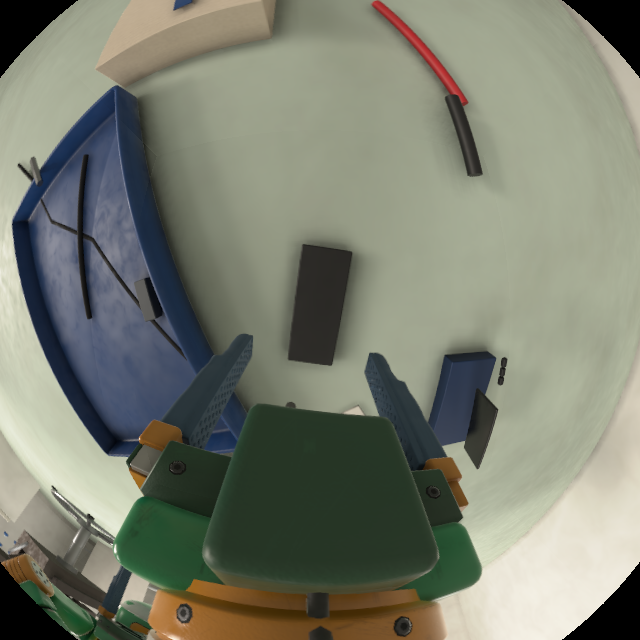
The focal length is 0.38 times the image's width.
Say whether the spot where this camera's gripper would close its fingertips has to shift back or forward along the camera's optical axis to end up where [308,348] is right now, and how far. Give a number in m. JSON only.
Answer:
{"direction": "forward", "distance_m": 0.142}

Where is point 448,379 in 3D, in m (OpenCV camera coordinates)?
(0.191, 0.088, 0.317)

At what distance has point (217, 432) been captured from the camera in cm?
36.4

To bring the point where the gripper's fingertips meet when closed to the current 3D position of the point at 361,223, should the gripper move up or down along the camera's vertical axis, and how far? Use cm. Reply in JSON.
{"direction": "up", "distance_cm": 14.3}

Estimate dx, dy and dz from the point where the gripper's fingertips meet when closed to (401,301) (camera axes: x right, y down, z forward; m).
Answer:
(0.115, -0.049, 0.142)

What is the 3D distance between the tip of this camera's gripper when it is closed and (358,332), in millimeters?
166

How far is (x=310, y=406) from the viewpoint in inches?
14.11

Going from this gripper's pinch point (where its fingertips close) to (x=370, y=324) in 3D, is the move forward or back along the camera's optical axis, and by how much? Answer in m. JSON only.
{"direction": "forward", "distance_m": 0.152}

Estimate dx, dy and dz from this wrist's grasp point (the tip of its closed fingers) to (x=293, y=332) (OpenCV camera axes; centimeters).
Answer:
(-2.6, -0.9, 13.5)

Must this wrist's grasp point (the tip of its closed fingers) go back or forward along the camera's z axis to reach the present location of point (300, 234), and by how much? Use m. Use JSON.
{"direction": "forward", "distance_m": 0.116}

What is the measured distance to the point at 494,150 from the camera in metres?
0.235

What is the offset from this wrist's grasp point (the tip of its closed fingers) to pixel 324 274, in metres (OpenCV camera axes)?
(0.012, -0.078, 0.113)

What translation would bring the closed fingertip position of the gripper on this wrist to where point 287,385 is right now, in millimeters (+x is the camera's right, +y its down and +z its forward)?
(-41, 73, 179)

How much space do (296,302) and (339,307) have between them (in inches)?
2.06

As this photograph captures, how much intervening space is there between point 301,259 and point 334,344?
114mm

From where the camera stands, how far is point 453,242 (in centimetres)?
28.4

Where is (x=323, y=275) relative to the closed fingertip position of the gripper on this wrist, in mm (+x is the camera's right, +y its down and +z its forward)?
(11, -76, 114)

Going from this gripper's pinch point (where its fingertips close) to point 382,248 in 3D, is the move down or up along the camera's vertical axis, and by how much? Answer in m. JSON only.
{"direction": "up", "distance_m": 0.114}

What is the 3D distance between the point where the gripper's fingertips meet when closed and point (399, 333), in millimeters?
195

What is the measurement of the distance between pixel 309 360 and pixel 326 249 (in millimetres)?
143
